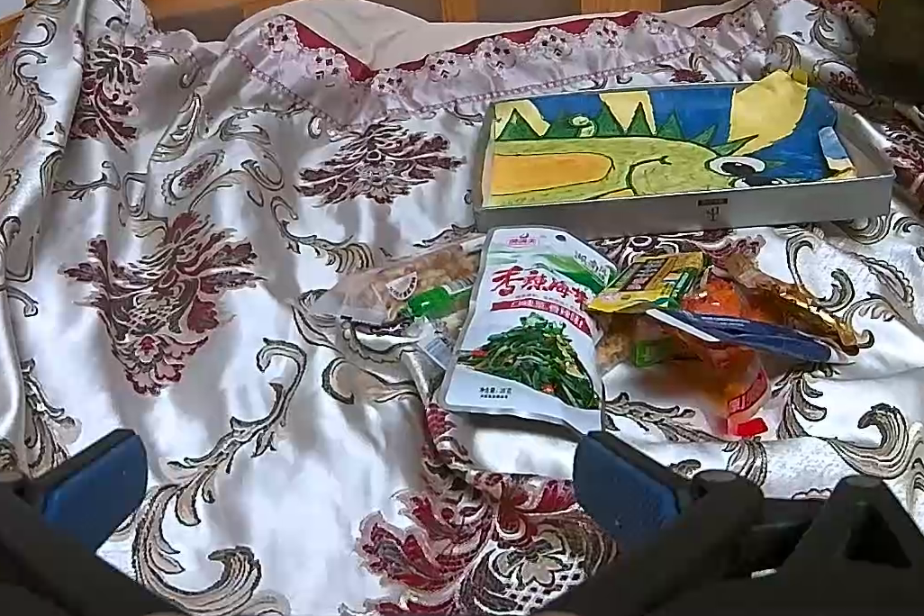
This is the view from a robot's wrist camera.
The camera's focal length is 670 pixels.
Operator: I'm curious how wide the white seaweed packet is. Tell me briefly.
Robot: The white seaweed packet measures 3.1 inches across.
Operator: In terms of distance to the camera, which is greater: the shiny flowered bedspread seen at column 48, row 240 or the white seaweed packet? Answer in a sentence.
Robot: In terms of distance to the camera, between the shiny flowered bedspread and the white seaweed packet the larger belongs to the shiny flowered bedspread.
